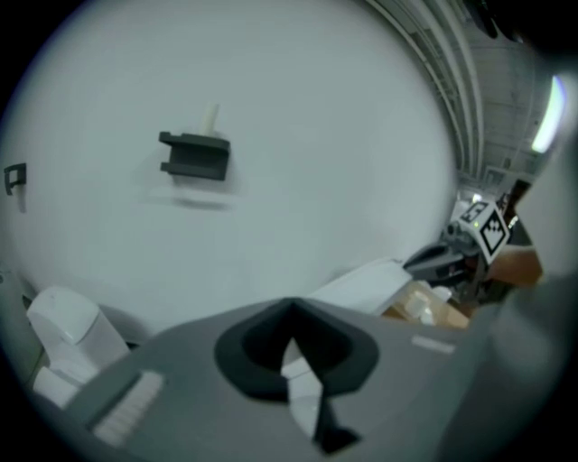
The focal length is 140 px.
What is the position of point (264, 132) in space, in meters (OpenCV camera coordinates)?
(-0.082, -0.304, 0.355)

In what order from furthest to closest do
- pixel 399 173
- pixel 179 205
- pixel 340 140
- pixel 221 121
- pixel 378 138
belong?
pixel 399 173 → pixel 378 138 → pixel 340 140 → pixel 179 205 → pixel 221 121

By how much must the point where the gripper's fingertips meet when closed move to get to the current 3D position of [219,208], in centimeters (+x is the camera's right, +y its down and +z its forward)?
(-22.9, -12.5, 28.1)

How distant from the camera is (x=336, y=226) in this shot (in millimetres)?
606

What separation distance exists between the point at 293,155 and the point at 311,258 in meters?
0.44

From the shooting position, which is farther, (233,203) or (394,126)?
(394,126)

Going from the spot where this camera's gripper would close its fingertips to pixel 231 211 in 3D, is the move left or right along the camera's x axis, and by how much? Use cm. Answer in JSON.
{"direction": "left", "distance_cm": 19.7}

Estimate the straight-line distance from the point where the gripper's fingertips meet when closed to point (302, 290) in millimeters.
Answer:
624

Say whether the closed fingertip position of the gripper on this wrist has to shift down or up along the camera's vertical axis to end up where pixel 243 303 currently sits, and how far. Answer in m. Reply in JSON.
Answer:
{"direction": "down", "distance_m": 0.274}

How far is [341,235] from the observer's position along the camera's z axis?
643 mm

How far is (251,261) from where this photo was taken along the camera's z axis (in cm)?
49.9

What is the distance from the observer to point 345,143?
468 millimetres

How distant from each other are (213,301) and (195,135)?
58.8 cm

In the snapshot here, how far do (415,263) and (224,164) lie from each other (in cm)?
50.4

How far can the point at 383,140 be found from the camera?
537 mm

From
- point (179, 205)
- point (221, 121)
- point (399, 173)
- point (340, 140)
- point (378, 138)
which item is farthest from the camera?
point (399, 173)

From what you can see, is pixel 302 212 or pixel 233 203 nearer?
pixel 233 203

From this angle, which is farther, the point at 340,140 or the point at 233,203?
the point at 340,140

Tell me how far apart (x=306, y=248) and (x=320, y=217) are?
14.8cm

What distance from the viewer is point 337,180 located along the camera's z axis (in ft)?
1.70

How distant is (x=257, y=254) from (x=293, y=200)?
24.0cm

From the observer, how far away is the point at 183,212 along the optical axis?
1.142ft

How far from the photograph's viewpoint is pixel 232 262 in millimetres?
469

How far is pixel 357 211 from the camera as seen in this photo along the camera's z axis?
629 mm

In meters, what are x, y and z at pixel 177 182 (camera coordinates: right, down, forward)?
(-0.328, -0.142, 0.313)

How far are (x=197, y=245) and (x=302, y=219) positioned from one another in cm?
39.0

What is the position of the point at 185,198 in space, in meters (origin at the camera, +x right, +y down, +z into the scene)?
(-0.313, -0.098, 0.338)
